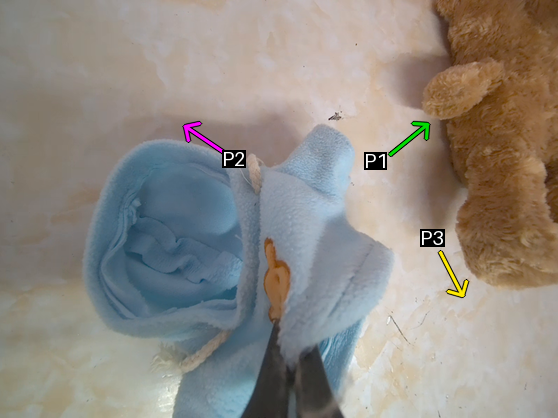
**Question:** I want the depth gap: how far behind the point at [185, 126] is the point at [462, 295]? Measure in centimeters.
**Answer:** 7.1

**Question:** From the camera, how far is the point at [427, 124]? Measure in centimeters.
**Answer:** 24.3

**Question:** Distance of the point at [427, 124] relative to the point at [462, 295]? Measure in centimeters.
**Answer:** 17.5

